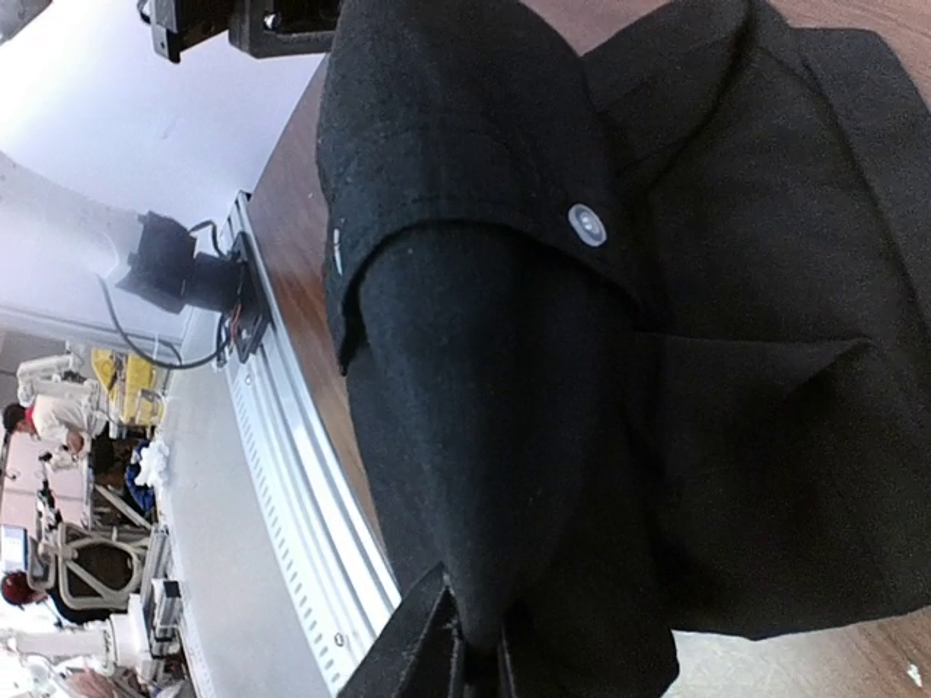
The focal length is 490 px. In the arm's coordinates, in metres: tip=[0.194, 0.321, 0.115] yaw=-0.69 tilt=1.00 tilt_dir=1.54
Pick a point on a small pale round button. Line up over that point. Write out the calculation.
Small pale round button: pixel (588, 221)
Where the gripper would land: (654, 558)
Error right in the picture ~ 0.023 m (measured in the arm's xy plane; from this camera angle, the point appears left of the landing spot)
Error up in the picture ~ 0.087 m
Picture right, in the arm's axes = (cos(yaw), sin(yaw)) = (cos(-0.69), sin(-0.69)) = (0.771, -0.637)
Picture up, in the arm's axes = (-sin(yaw), cos(yaw)) = (0.637, 0.771)
Move = error right * picture right + error up * picture up = 0.023 * (0.771, -0.637) + 0.087 * (0.637, 0.771) = (0.073, 0.052) m
Target = tip + move = (0.194, 0.321) + (0.073, 0.052) = (0.267, 0.373) m
Length of the move = sqrt(0.073**2 + 0.052**2) = 0.090 m
Lined up before moving (within 0.02 m)? 0.090 >= 0.02, so no
